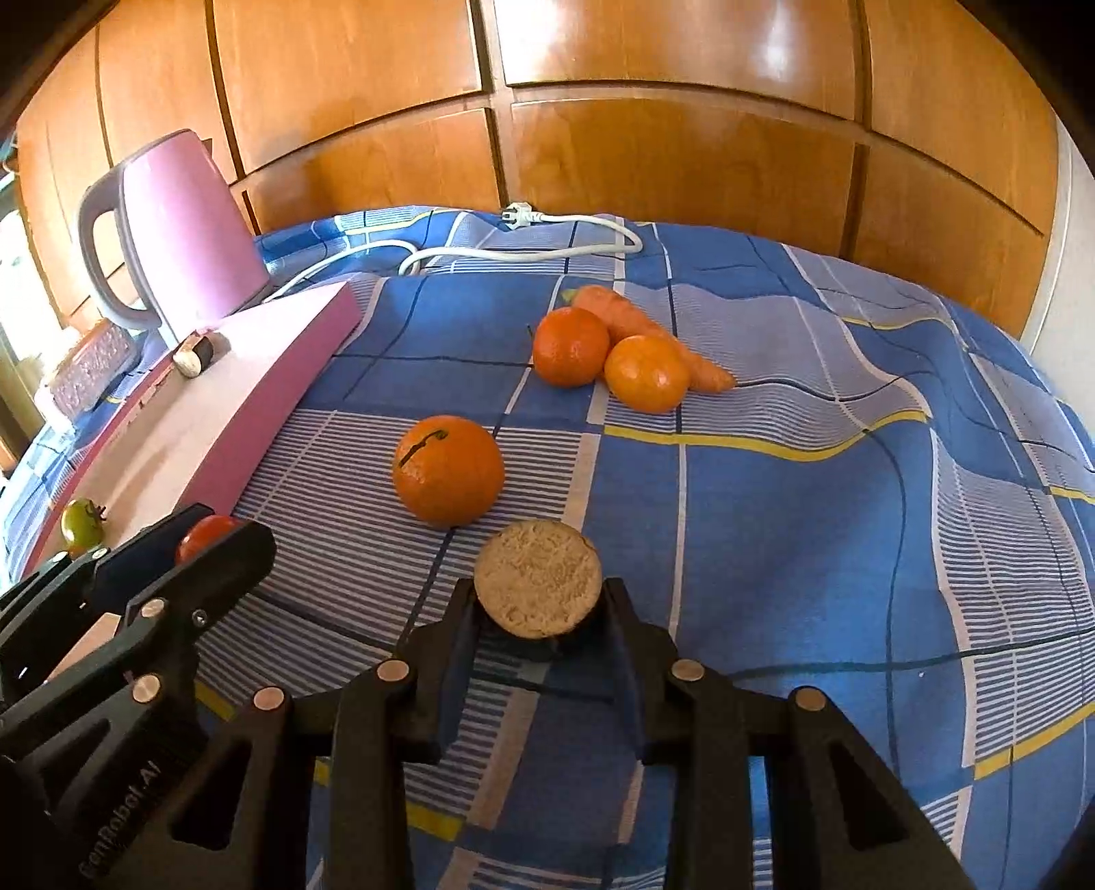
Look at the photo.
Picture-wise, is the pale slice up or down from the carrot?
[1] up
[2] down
[2]
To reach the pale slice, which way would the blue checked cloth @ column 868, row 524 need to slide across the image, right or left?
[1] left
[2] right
[1]
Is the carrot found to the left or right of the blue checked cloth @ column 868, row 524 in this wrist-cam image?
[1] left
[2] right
[1]
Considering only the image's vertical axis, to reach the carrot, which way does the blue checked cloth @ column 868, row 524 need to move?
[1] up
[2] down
[1]
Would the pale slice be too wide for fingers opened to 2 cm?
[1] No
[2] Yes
[2]
